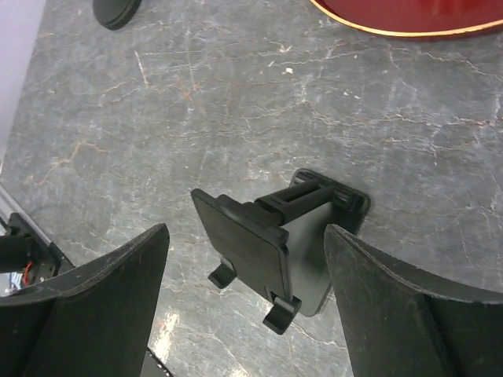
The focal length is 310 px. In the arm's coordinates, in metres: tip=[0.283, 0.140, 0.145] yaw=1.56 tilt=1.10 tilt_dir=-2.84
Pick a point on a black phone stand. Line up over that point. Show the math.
Black phone stand: pixel (268, 239)
Going straight down, the gripper lands at: (252, 232)
Offset right in the picture ≈ 0.009 m
Offset up in the picture ≈ -0.004 m
Picture right, in the arm's axes = (cos(yaw), sin(yaw)) = (cos(1.56), sin(1.56)) = (0.011, 1.000)
Picture up, in the arm's axes = (-sin(yaw), cos(yaw)) = (-1.000, 0.011)
Move = offset right · picture right + offset up · picture up = 0.009 · (0.011, 1.000) + (-0.004) · (-1.000, 0.011) = (0.004, 0.009) m
Goal = tip + move = (0.283, 0.140) + (0.004, 0.009) = (0.287, 0.149) m
Distance to move = √(0.004² + 0.009²) = 0.010 m
Lined up already (within 0.02 m)? 0.010 < 0.02, so yes
